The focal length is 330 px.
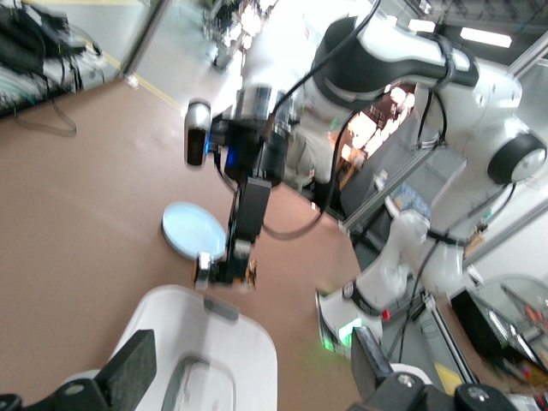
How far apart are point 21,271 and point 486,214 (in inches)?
38.06

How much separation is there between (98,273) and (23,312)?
140 millimetres

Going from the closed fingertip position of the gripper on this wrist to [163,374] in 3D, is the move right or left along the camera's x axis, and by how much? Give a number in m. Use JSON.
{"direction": "left", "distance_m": 0.130}

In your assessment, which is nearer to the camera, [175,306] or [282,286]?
[175,306]

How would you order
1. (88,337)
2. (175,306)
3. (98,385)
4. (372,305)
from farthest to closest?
(372,305), (88,337), (175,306), (98,385)

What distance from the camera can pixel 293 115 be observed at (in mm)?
481

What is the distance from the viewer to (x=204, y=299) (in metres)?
0.536

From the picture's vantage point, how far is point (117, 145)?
3.195 ft

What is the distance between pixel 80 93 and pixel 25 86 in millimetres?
167

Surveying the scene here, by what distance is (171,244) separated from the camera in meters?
0.818

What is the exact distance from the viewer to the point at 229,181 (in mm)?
523

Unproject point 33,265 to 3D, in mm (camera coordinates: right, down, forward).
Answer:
(-422, 99, 571)

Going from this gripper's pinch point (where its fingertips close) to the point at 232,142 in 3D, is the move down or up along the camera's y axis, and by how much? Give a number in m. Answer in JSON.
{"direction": "up", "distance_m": 0.157}

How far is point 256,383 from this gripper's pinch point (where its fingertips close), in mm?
373

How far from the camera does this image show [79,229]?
0.684 metres

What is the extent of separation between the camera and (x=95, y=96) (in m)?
1.096

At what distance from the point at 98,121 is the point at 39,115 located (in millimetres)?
166

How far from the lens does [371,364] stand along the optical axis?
0.384ft

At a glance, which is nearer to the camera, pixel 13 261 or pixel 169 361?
pixel 169 361

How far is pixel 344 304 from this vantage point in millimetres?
994

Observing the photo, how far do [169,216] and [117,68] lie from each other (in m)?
0.859

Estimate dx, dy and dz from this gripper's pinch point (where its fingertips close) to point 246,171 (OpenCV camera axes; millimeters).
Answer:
(-33, -116, 311)

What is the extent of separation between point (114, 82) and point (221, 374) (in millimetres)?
1196

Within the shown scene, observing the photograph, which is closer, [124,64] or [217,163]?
[217,163]

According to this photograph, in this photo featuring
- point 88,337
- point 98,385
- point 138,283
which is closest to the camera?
point 98,385

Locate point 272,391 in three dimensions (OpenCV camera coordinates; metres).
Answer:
(-0.006, 0.270, 0.488)

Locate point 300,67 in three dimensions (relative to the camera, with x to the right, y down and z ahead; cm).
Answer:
(3.6, -21.5, 50.2)
